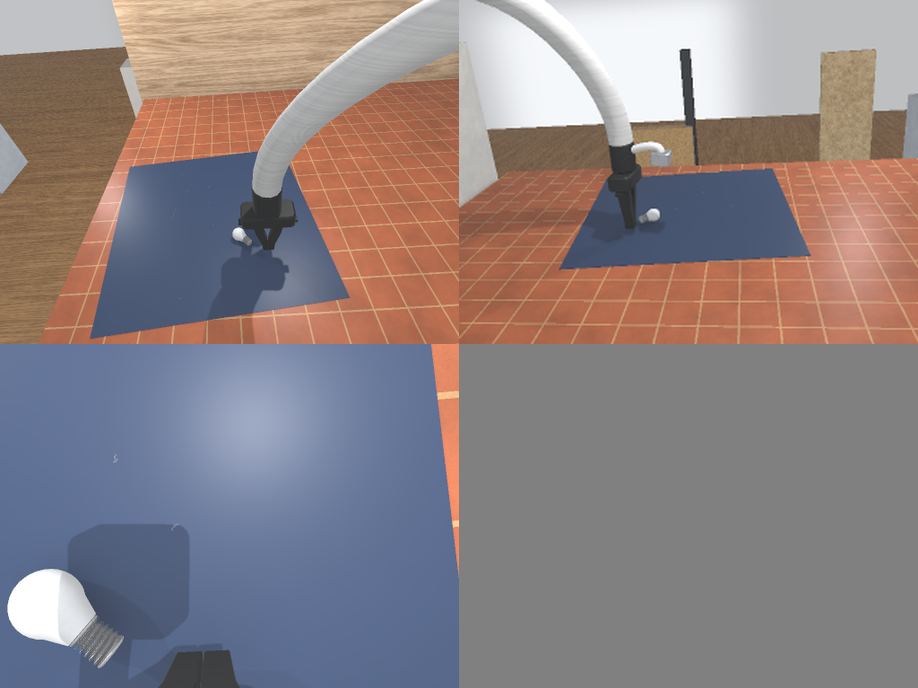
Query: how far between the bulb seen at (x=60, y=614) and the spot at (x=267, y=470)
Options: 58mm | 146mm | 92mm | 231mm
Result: 92mm
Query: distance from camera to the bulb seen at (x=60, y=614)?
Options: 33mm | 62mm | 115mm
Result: 115mm
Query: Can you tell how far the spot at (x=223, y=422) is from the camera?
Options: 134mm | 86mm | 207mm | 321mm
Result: 134mm
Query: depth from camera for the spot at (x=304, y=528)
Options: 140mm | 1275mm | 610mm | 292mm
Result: 140mm
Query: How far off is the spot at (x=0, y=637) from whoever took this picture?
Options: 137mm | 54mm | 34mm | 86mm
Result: 137mm
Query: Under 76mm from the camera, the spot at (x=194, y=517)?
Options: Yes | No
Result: No
